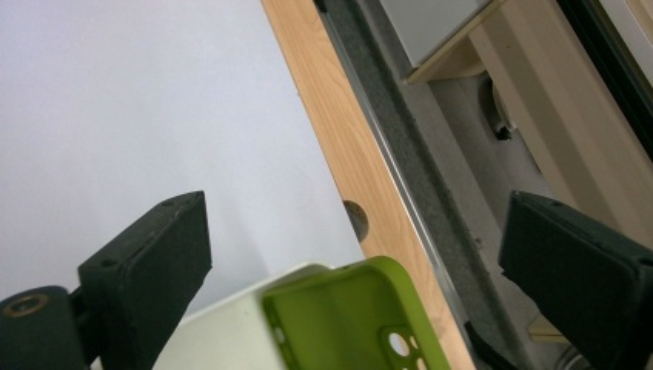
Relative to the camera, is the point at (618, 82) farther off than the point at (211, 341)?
Yes
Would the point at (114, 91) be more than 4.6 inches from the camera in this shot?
Yes
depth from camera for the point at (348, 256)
12.8 inches
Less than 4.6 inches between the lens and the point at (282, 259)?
No
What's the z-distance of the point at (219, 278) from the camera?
10.3 inches
